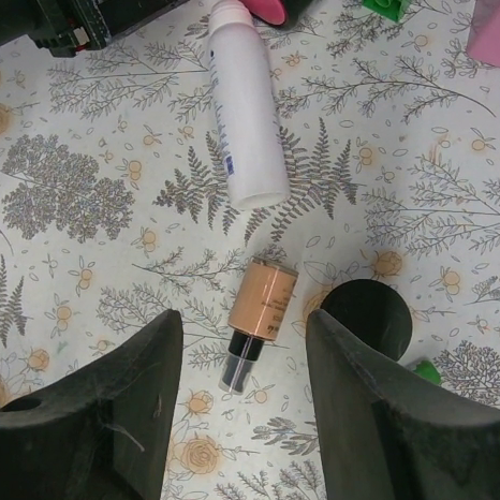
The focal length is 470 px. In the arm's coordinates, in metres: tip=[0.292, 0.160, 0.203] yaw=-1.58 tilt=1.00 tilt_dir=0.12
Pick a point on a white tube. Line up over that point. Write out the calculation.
White tube: pixel (252, 155)
Going straight down, the gripper lands at: (298, 316)
Gap right in the picture ≈ -0.026 m
Gap up in the picture ≈ 0.110 m
Picture right, in the arm's axes = (cos(yaw), sin(yaw)) = (cos(-1.58), sin(-1.58)) = (-0.009, -1.000)
Picture up, in the arm's axes = (-sin(yaw), cos(yaw)) = (1.000, -0.009)
Move = gap right × picture right + gap up × picture up = -0.026 × (-0.009, -1.000) + 0.110 × (1.000, -0.009) = (0.110, 0.025) m
Target = tip + move = (0.292, 0.160) + (0.110, 0.025) = (0.402, 0.185) m
Distance to move = √(0.110² + 0.025²) = 0.113 m
Lined up before moving (within 0.02 m)? 0.113 ≥ 0.02, so no
